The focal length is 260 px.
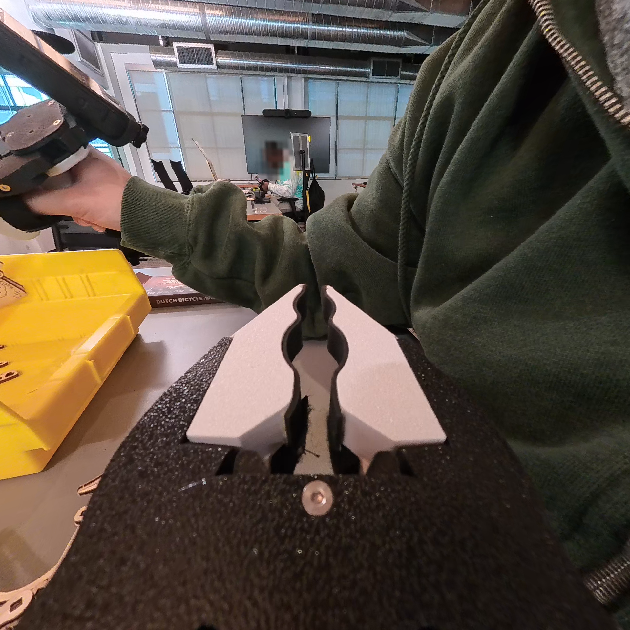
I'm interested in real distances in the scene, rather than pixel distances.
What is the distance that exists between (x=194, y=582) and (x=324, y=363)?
23.8 cm

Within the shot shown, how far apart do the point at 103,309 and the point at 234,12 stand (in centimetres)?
549.1

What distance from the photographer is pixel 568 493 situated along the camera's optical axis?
5.01 inches

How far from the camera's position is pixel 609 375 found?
4.56 inches

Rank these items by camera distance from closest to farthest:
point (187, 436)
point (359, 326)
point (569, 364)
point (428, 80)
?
point (187, 436)
point (359, 326)
point (569, 364)
point (428, 80)

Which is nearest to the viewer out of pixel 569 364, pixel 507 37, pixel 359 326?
pixel 359 326

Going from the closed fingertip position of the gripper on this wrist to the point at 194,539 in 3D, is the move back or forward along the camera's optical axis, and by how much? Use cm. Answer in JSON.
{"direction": "back", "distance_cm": 10.8}

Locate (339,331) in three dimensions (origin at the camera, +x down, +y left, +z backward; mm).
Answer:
(6, -9, -100)

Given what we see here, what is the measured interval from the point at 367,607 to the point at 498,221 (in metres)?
0.192

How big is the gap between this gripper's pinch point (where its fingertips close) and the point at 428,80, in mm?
210

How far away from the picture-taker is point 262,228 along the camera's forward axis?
0.947ft

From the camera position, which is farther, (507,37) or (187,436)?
(507,37)

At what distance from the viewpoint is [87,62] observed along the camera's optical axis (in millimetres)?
4317

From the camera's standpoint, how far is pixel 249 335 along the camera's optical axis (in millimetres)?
97

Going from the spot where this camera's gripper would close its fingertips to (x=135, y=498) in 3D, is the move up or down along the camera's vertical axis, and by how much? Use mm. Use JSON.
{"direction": "down", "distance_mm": 52}

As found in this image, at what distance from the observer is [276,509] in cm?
4.8

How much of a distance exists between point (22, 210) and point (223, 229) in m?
0.155

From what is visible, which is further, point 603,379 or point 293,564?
point 603,379

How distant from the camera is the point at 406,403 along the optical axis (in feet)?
0.238

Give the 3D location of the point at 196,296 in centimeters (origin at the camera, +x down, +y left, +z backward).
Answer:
(-2.9, 17.9, -40.1)

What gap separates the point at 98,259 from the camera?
296mm

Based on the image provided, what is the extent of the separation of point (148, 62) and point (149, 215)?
7190 millimetres

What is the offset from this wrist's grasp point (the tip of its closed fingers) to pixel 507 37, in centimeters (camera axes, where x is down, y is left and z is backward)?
(-15.7, -11.9, -1.1)

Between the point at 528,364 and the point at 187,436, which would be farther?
the point at 528,364

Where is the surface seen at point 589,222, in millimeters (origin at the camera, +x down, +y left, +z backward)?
(-47, -140, -135)

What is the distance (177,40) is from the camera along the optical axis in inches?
178.22

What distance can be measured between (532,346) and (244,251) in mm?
251
